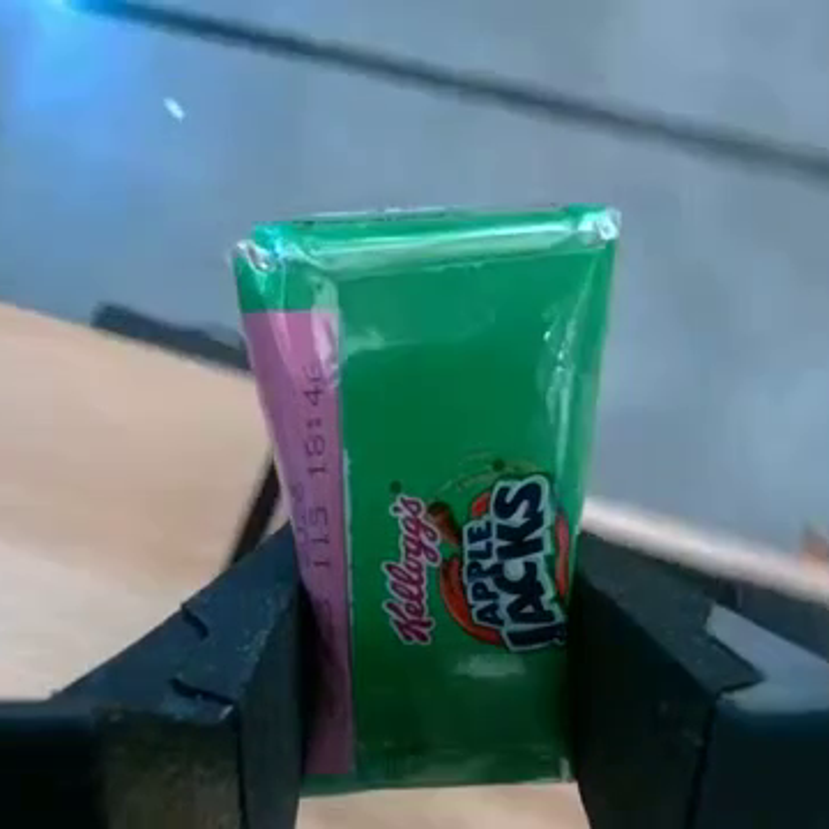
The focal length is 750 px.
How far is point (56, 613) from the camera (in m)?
0.30
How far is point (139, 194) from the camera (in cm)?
169.2
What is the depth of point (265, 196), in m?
1.68
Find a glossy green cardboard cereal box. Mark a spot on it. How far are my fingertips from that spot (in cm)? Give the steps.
Where the fingertips would meet: pixel (436, 543), depth: about 10.9 cm
Glossy green cardboard cereal box: pixel (427, 312), depth: about 7.6 cm
Forward = object depth - fingertip depth = 7.6 - 10.9 = -3.3 cm
Right of the fingertips: about -0.4 cm
Down from the fingertips: about -2.9 cm
Total distance = sqrt(forward^2 + right^2 + down^2) = sqrt((-3.3)^2 + (-0.4)^2 + (-2.9)^2) = 4.4 cm
